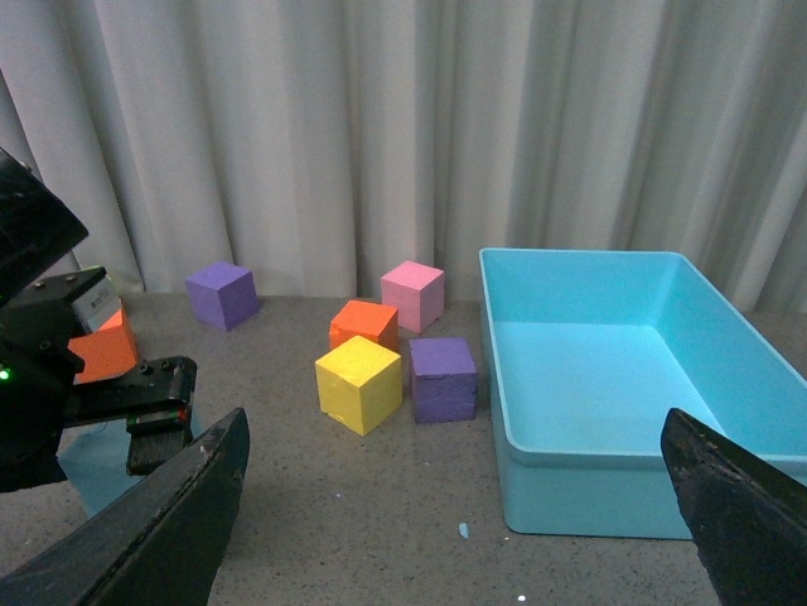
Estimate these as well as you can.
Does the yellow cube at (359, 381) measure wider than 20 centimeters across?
nope
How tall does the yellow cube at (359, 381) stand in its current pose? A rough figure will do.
6 centimeters
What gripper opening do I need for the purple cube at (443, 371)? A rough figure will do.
6 centimeters
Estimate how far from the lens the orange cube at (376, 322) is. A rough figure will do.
54 centimeters
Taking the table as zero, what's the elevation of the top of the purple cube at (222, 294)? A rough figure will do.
6 centimeters
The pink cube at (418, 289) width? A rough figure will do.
8 centimeters
